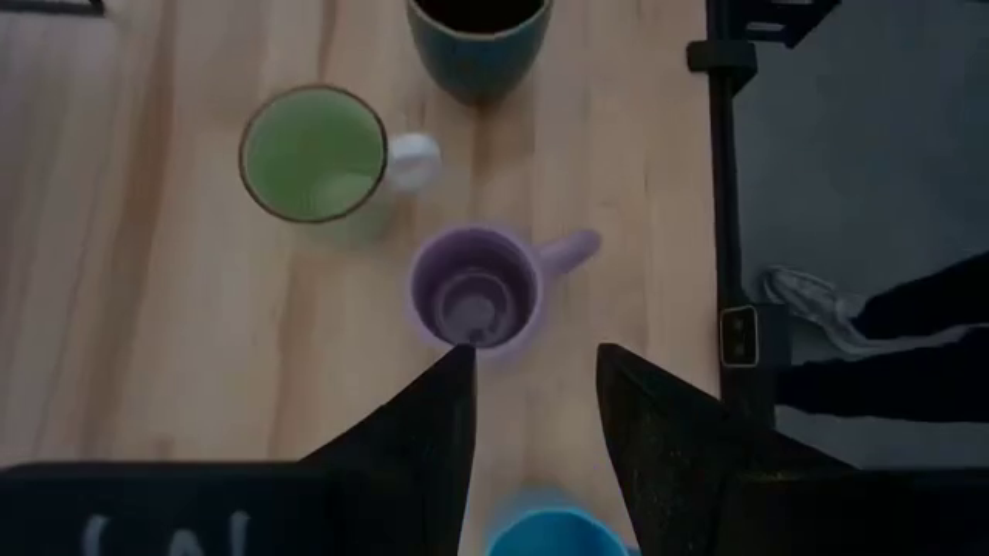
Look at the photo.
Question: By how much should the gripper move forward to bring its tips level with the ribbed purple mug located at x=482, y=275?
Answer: 217 millimeters

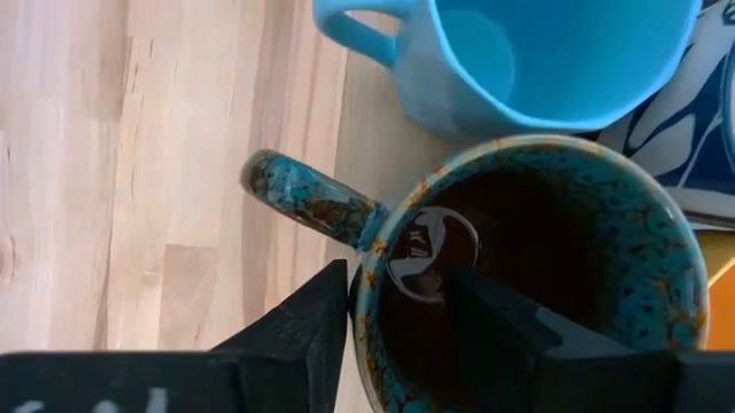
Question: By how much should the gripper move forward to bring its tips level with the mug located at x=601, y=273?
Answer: 19 millimeters

